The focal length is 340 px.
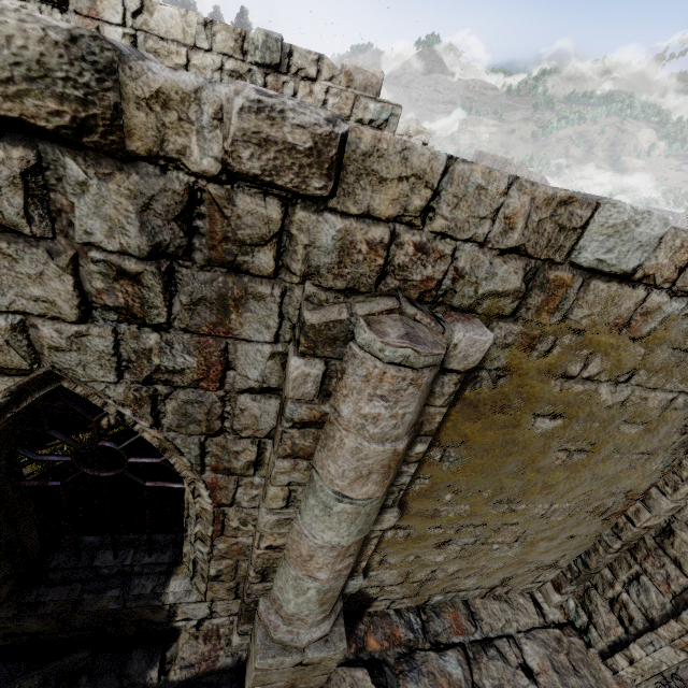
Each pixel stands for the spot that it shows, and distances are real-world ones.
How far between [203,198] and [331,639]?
4586mm

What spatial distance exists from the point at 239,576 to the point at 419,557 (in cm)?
231

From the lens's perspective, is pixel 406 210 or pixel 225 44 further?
pixel 225 44

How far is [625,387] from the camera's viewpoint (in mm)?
3393

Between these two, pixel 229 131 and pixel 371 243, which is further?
pixel 371 243

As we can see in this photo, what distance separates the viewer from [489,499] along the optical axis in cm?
405

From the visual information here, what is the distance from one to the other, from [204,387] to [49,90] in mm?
1746

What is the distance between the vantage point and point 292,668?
12.5 feet

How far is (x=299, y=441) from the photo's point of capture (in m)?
2.63

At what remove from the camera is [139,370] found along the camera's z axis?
7.61ft

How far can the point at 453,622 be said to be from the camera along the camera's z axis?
5441 millimetres

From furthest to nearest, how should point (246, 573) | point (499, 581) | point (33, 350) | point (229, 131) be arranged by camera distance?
1. point (499, 581)
2. point (246, 573)
3. point (33, 350)
4. point (229, 131)

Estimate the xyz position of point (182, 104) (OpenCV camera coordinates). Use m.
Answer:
(-0.75, -1.11, 1.60)

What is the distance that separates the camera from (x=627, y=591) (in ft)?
17.1

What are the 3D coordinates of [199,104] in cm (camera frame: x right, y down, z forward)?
(-68, -112, 162)

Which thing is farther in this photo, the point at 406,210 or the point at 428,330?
the point at 428,330

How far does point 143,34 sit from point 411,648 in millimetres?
9049

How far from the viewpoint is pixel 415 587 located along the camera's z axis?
511 centimetres

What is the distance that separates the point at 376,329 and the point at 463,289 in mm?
801

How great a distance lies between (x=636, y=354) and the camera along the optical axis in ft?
10.3

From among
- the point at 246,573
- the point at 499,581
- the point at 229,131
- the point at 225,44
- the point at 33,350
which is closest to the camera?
the point at 229,131

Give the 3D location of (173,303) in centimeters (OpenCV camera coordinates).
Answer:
(-105, -25, 211)

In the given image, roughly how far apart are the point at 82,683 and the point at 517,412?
5.70 m
